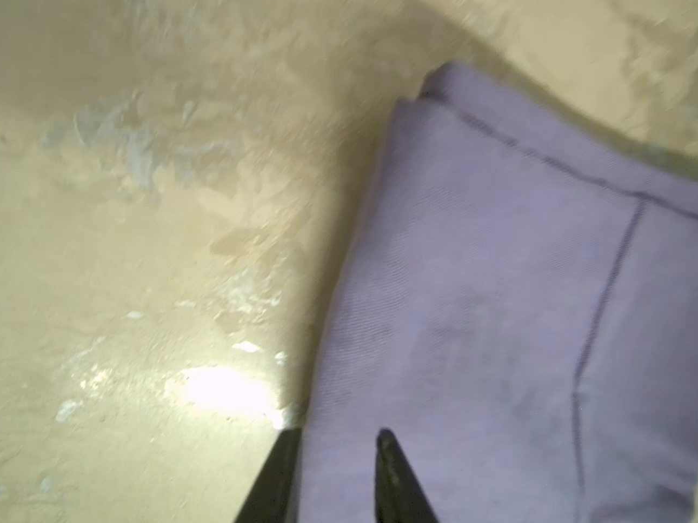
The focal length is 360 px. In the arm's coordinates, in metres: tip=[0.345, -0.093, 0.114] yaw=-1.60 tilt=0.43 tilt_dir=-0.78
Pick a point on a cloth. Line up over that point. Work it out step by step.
Cloth: pixel (557, 287)
Where the gripper would land: (285, 320)
Offset right in the image ≈ 0.146 m
Offset up in the image ≈ 0.012 m
Image right, in the arm's axes = (cos(yaw), sin(yaw)) = (cos(-1.60), sin(-1.60)) = (-0.029, -1.000)
Image up, in the arm's axes = (-sin(yaw), cos(yaw)) = (1.000, -0.029)
Move = offset right * image right + offset up * image up = 0.146 * (-0.029, -1.000) + 0.012 * (1.000, -0.029) = (0.008, -0.146) m
Goal = tip + move = (0.345, -0.093) + (0.008, -0.146) = (0.353, -0.239) m
Length of the move = sqrt(0.008^2 + (-0.146)^2) = 0.146 m
Lined up to begin with (within 0.02 m)? 0.146 >= 0.02, so no
